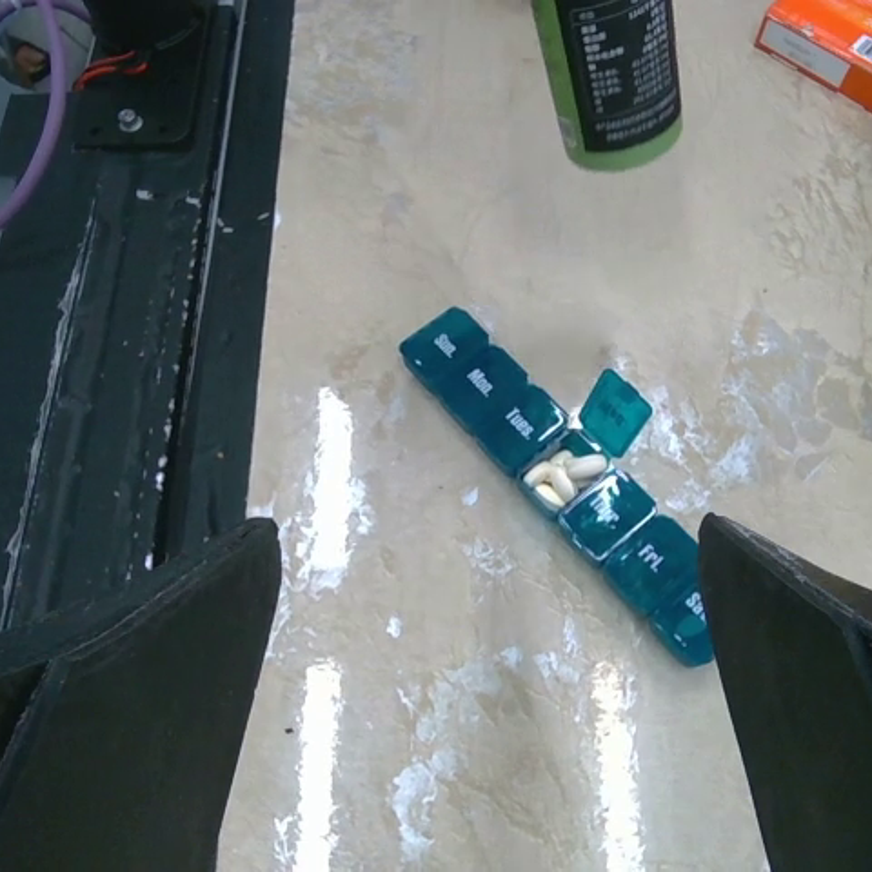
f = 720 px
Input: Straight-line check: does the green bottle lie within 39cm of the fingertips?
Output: Yes.
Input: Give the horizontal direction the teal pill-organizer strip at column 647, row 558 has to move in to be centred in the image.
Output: left
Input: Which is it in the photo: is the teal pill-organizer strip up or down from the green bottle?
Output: down
